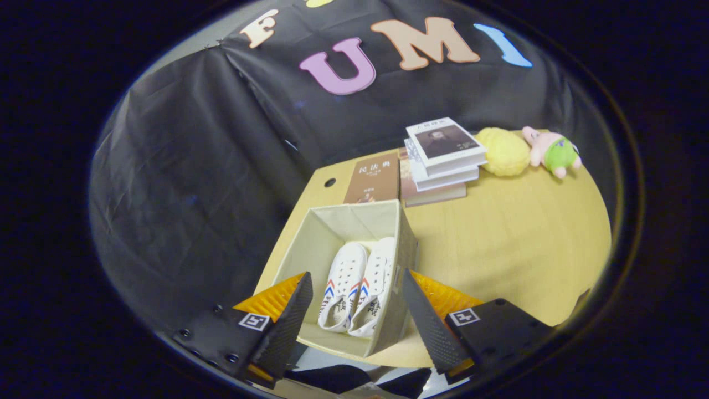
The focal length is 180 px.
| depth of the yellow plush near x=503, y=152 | 329 mm. |
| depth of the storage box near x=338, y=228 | 401 mm. |
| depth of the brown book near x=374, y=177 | 573 mm. |
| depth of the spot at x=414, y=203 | 463 mm. |
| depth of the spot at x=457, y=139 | 411 mm. |
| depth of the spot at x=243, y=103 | 649 mm. |
